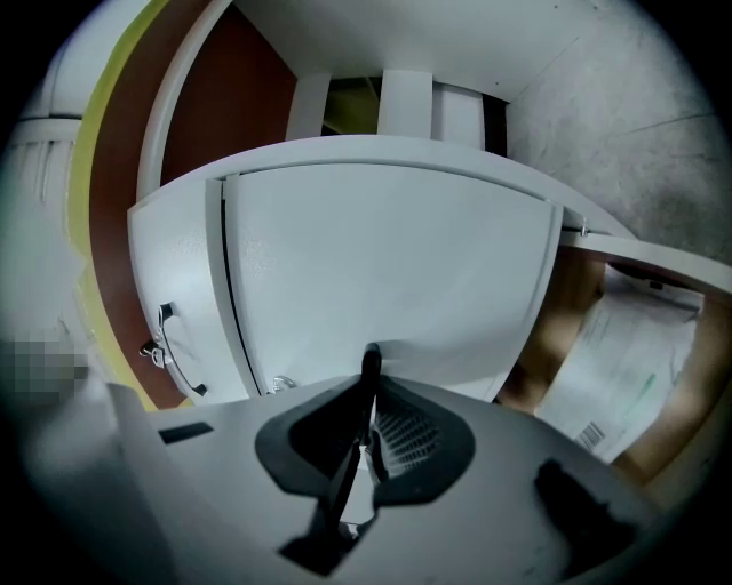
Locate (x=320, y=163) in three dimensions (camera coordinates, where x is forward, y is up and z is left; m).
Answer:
(0.069, 0.061, 0.023)

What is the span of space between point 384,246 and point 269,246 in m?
0.062

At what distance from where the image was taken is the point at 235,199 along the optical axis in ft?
0.256

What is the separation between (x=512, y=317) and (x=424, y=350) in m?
0.055

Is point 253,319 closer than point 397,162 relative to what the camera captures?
No

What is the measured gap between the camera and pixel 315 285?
0.089m

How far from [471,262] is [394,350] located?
63 millimetres

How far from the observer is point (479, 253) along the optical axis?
0.073 metres

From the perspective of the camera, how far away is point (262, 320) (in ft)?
0.338

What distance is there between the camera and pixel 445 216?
70mm

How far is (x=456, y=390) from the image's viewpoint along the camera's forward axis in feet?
0.341

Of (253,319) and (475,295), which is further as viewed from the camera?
(253,319)

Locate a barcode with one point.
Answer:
[591,434]

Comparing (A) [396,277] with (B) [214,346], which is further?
(B) [214,346]

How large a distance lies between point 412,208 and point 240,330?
5.43 inches

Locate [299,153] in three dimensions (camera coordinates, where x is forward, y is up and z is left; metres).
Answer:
(0.068, 0.068, 0.034)

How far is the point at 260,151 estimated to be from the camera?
68mm

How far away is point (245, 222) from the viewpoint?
8.2 cm
